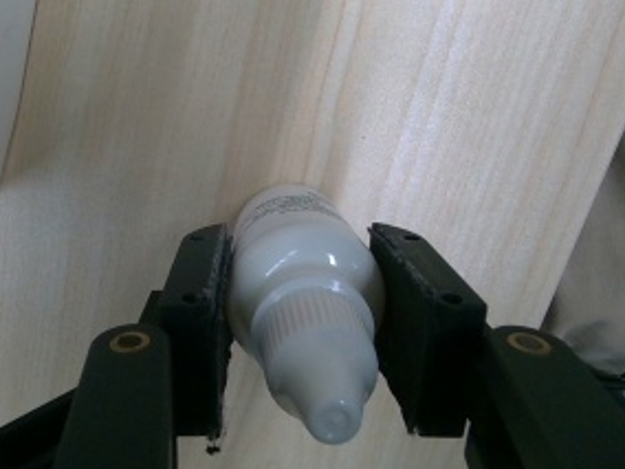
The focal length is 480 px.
Of the two, the small white dropper bottle at [300, 298] and the wooden table at [174, 133], the one nearest the camera is the small white dropper bottle.
The Euclidean distance from the wooden table at [174, 133] to the small white dropper bottle at [300, 298] measures 7 centimeters.
As for the spot at pixel [106, 203] and the spot at pixel [304, 291], the farther away is the spot at pixel [106, 203].
Of the spot at pixel [606, 75] and the spot at pixel [621, 315], the shallower in depth is the spot at pixel [606, 75].
From the look of it, the spot at pixel [302, 159] is 13 centimeters from the camera.
